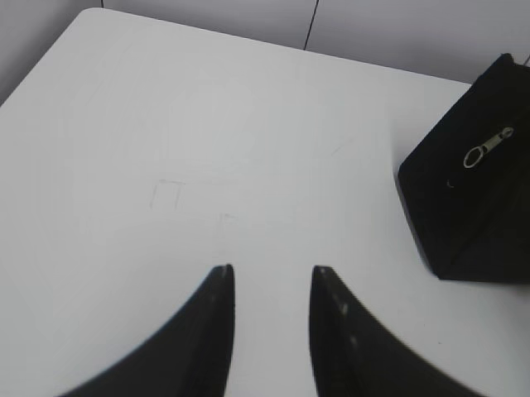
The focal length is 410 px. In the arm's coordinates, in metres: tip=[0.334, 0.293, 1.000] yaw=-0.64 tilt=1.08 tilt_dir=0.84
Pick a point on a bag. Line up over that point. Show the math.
Bag: pixel (464, 179)
Where the gripper would land: below the image
Error right in the image ~ 0.207 m
Error up in the image ~ 0.205 m
Image right, in the arm's axes = (cos(yaw), sin(yaw)) = (cos(-0.64), sin(-0.64)) = (0.802, -0.597)
Image up, in the arm's axes = (-sin(yaw), cos(yaw)) = (0.597, 0.802)
Move = error right * image right + error up * image up = 0.207 * (0.802, -0.597) + 0.205 * (0.597, 0.802) = (0.288, 0.041) m
New position = tip + move = (0.334, 0.293) + (0.288, 0.041) = (0.622, 0.334) m
Distance to move = sqrt(0.288**2 + 0.041**2) = 0.291 m
Lined up before moving (within 0.02 m)? 0.291 >= 0.02, so no
